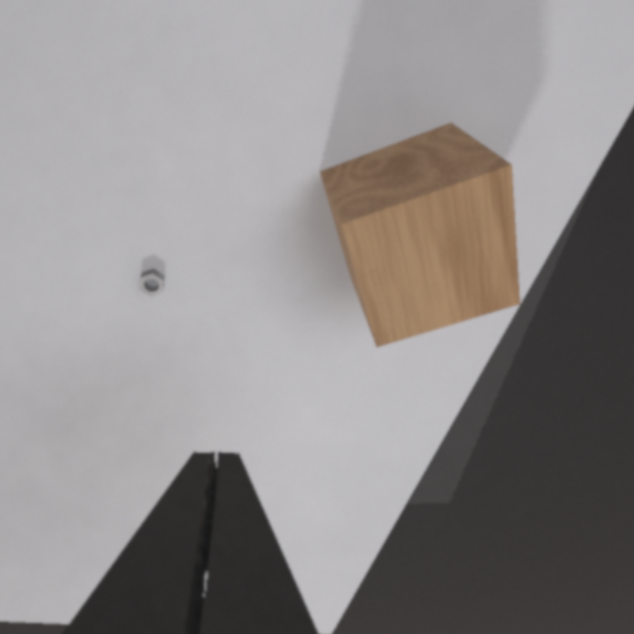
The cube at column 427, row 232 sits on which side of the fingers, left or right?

right

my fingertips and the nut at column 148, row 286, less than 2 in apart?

no

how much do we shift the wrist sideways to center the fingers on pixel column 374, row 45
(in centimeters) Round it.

right 5 cm

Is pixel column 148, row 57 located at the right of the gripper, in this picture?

no

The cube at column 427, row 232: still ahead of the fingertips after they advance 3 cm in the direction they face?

yes

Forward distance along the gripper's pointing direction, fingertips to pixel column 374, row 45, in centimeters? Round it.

10 cm

